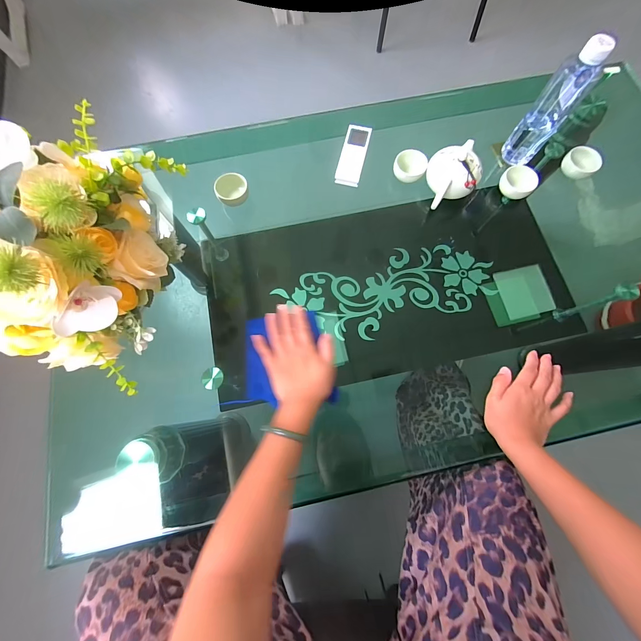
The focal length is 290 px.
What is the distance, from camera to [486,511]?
380 millimetres

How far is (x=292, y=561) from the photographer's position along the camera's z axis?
74.9cm

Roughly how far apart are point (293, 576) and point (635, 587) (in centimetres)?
73.5

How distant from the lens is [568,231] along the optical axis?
111.3 cm

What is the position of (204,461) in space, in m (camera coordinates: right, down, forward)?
(-0.277, 0.335, 0.684)

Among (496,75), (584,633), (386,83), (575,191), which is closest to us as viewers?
(584,633)

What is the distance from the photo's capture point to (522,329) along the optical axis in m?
0.747

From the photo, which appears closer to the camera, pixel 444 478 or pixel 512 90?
pixel 444 478

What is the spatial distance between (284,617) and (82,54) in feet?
7.422

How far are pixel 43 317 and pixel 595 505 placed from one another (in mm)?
576

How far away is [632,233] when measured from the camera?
104.9 centimetres

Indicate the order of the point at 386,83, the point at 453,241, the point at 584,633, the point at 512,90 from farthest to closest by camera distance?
the point at 386,83
the point at 453,241
the point at 512,90
the point at 584,633

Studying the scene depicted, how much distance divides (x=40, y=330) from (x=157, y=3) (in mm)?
1962

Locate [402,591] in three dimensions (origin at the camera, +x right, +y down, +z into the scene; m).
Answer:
(0.122, 0.406, 0.429)

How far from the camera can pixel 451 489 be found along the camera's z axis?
16.98 inches

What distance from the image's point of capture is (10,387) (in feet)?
3.062

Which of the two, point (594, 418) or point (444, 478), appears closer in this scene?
point (444, 478)

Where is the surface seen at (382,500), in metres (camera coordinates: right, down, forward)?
(0.163, 0.469, 0.748)

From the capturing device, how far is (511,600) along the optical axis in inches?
12.93

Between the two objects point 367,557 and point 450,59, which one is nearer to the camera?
point 367,557

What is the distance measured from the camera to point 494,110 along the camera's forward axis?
686 mm

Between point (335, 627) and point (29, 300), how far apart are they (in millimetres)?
560

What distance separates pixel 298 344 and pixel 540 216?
51.91 inches
